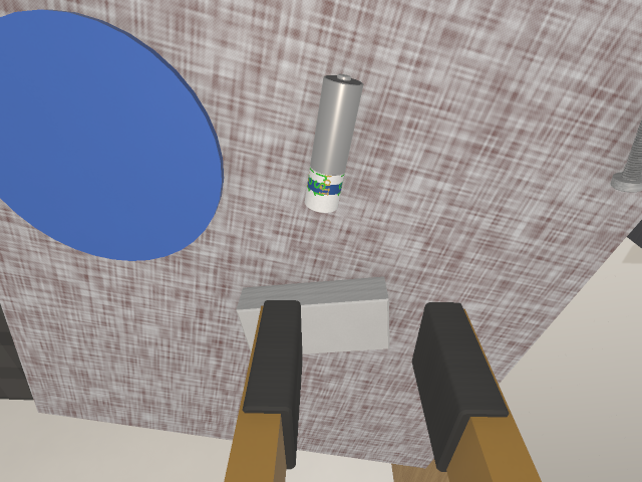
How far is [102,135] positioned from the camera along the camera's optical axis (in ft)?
0.458

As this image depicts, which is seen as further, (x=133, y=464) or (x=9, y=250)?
(x=133, y=464)

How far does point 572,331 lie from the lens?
1315mm

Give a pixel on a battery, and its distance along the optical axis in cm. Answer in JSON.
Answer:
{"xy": [332, 141], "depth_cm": 12.9}

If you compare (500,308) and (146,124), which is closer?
(146,124)

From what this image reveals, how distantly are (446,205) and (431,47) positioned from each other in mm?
64

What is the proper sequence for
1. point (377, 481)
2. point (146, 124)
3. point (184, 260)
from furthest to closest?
point (377, 481) > point (184, 260) > point (146, 124)

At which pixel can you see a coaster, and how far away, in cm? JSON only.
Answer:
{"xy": [102, 139], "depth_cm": 14.1}

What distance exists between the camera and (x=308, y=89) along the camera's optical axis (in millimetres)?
133

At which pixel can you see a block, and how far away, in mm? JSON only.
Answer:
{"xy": [327, 313], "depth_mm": 172}

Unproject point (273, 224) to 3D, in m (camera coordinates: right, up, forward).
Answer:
(-0.022, 0.008, 0.166)

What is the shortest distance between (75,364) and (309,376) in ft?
0.488

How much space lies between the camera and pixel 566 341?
134.5 cm

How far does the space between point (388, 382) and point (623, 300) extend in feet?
4.651

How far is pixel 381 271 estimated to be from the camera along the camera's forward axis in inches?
7.08

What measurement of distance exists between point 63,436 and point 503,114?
71.4 centimetres

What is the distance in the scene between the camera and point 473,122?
13.8cm

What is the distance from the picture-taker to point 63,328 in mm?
208

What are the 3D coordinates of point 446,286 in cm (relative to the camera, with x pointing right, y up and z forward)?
(6.5, -2.4, 18.4)

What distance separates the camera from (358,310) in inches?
6.70
